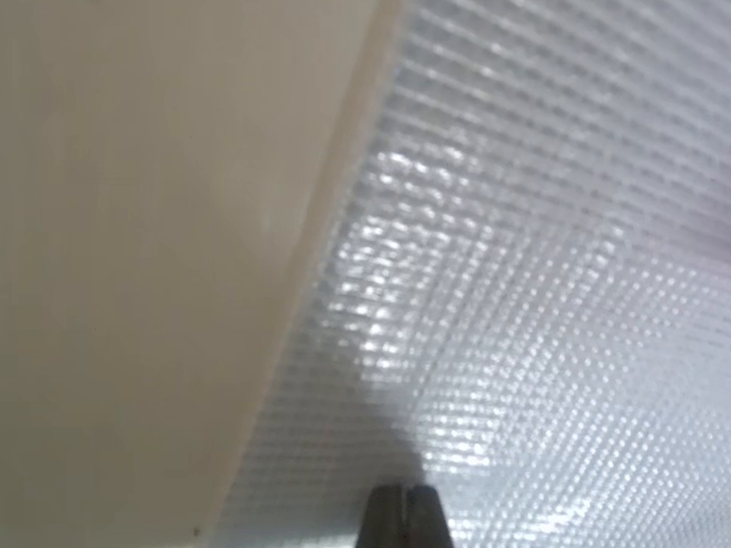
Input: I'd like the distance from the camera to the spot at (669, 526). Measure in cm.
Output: Roughly 12.5 cm from the viewpoint.
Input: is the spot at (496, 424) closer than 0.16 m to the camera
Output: yep
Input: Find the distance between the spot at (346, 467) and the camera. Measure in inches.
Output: The camera is 3.5 in from the spot at (346, 467).
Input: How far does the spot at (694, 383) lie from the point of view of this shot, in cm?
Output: Roughly 10.1 cm from the viewpoint.
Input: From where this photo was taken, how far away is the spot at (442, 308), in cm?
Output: Somewhere near 7.8 cm.
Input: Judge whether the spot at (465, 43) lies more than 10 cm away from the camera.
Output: nope
